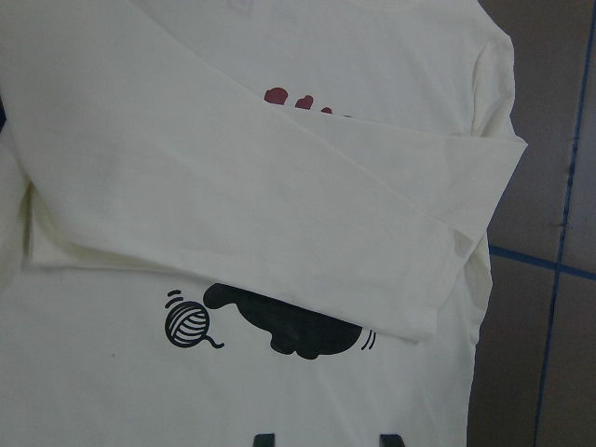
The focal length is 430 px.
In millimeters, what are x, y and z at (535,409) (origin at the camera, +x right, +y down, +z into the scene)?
(301, 234, 550)

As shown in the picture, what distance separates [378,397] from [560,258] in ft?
1.125

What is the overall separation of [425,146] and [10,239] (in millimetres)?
345

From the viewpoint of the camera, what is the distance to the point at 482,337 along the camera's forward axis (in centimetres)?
48.3

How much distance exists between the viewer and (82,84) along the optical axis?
257 mm

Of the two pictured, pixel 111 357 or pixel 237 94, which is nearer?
pixel 111 357

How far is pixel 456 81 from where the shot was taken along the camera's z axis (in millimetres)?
441

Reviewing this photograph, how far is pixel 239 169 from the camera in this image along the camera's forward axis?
0.314m

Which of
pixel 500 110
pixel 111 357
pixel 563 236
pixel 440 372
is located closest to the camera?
pixel 111 357

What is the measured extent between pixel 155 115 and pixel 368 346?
258 mm

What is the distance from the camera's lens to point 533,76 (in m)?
0.519

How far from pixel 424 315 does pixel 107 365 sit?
279 millimetres

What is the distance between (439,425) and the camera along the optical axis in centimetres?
44.2

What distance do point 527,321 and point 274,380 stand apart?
36.0cm

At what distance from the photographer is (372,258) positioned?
38.2 centimetres

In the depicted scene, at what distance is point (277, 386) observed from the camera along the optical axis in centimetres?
33.6

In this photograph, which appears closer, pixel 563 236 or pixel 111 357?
pixel 111 357

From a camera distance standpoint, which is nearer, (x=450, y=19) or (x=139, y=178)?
(x=139, y=178)

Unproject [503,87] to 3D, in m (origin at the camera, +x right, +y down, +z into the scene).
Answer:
(0.225, -0.153, 0.476)

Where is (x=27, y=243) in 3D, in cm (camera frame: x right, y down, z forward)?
(-15.3, 1.0, 24.5)

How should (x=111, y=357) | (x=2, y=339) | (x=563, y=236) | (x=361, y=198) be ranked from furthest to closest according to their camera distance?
(x=563, y=236), (x=361, y=198), (x=111, y=357), (x=2, y=339)

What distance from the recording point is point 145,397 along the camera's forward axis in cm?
28.4

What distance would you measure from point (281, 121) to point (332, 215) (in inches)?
3.44
